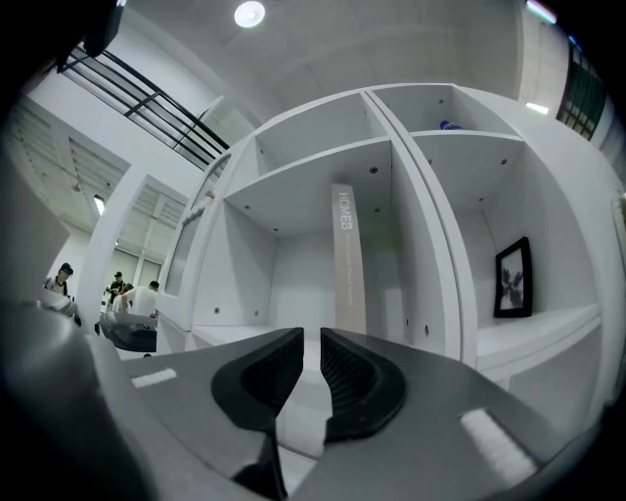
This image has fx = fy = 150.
Input: Which is farther away in this picture, the spot at x=245, y=305 or the spot at x=217, y=266?
Output: the spot at x=245, y=305
Input: is the spot at x=209, y=298 further away than 0.19 meters from cam
Reply YES or NO.
Output: YES
Input: Compute the depth of the spot at x=324, y=163 in camera coordinates.
Output: 0.254 meters
Input: Roughly how far is the spot at x=324, y=163 from the spot at x=209, y=298 in the actual scene?
Output: 0.367 meters
